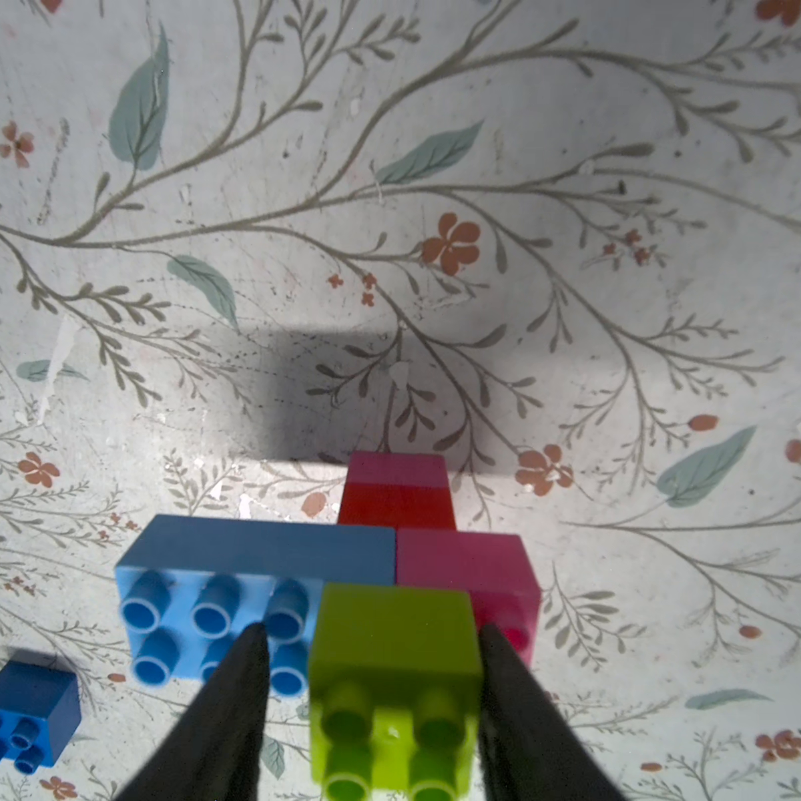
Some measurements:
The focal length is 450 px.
If the gripper is at the image centre, which way, left or right, must it move in the image to reach the light blue brick at column 205, row 617?
=> left
Moving the lime green brick at column 395, row 645 and the red brick at column 395, row 505 only sideways so that one eclipses the other as seen from the camera, which does the eclipsing, the lime green brick at column 395, row 645 or the red brick at column 395, row 505?
=> the lime green brick
If a pointer landed on the red brick at column 395, row 505 when it was meant for the light blue brick at column 205, row 617, which direction would correct it, left or right?
=> left
